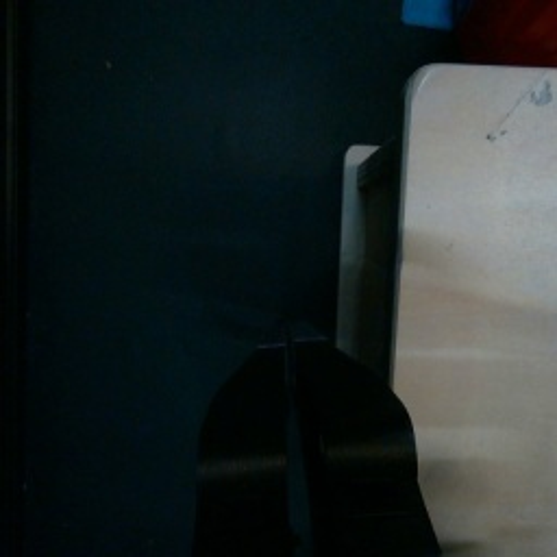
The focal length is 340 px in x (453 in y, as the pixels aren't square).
### I want to know how far the point at pixel (479,286) is from the camera. Measure in cm.
11.7cm

### Camera-to-spot at (349,125) range in cm?
21.8cm

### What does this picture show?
A black gripper points over a dark surface beside a pale, wood-like object with a scuffed top, with bits of red and blue at the upper right.

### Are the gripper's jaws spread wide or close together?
Close together

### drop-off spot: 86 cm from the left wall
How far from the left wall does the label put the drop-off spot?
86 cm

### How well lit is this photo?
Dim, with dark shadows

### i need the depth for the spot at (162,181)
Measure in cm.
22.1cm

